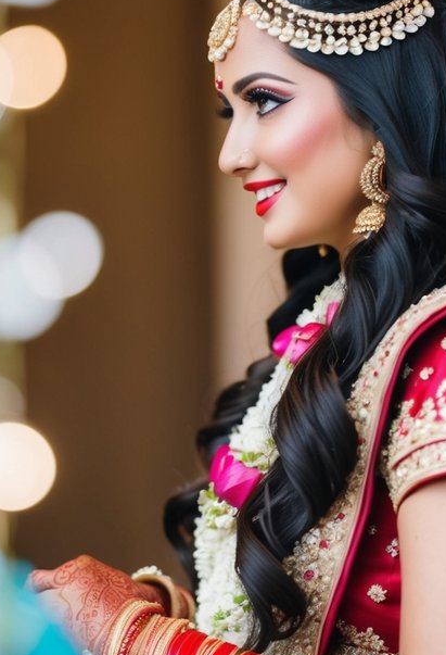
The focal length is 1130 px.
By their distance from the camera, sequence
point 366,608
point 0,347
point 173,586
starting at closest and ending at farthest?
point 366,608 < point 173,586 < point 0,347

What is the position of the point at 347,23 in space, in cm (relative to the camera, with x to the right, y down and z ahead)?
(14, -33, 121)

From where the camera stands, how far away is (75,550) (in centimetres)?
305

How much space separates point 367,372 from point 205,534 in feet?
1.08

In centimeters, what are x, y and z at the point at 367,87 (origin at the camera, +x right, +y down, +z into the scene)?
(16, -26, 121)

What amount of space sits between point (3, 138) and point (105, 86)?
12.9 inches

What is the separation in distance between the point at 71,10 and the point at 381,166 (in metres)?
1.95

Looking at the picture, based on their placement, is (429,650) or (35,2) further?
(35,2)

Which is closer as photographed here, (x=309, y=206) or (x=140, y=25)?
(x=309, y=206)

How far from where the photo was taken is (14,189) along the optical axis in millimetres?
2879

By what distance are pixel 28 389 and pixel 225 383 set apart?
516 mm

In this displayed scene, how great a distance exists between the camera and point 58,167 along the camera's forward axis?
2987 millimetres

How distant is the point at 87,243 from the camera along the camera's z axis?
299cm

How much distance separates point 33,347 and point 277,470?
1.90 metres

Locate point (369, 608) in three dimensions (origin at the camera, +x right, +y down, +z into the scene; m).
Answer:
(0.15, 0.29, 1.15)

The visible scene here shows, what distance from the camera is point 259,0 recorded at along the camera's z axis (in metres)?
1.27

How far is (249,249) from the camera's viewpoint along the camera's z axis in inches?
114

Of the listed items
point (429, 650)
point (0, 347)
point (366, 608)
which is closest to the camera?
point (429, 650)

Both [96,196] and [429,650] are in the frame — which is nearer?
[429,650]

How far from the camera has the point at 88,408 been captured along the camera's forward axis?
119 inches

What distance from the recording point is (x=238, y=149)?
1.25 m

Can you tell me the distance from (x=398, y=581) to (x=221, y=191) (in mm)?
1923

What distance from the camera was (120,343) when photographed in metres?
3.03
